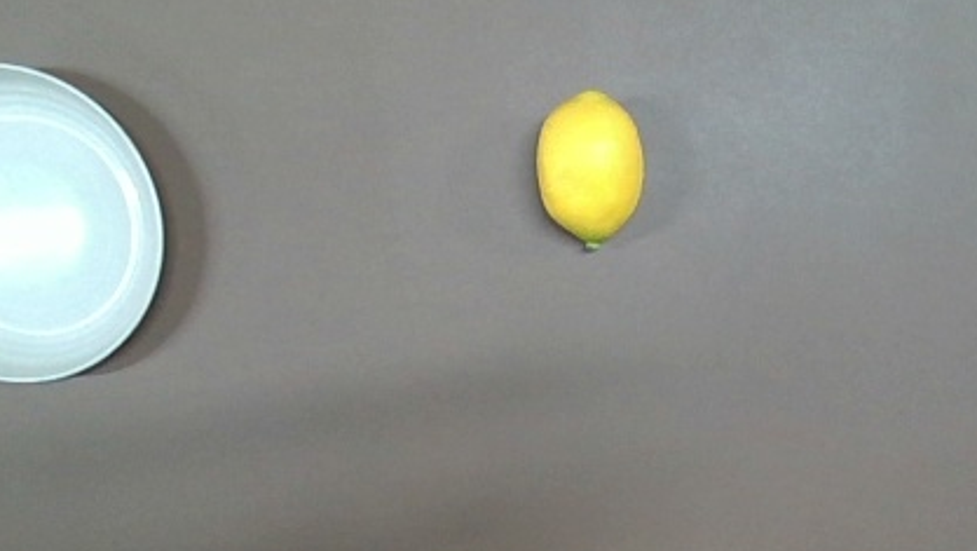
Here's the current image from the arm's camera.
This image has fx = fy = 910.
[request] Give me the range from the camera to the plate at (5,219).
[reply] approx. 58.2 centimeters
[request] How long is it, the lemon at (589,158)?
[reply] approx. 9.2 centimeters
[request] What's the lemon at (589,158)'s width?
[reply] approx. 6.2 centimeters
[request] Depth of the lemon at (589,158) from the viewer?
[reply] approx. 52.5 centimeters
[request] What's the spatial distance between the lemon at (589,158) and the plate at (5,219)?
[reply] approx. 38.3 centimeters
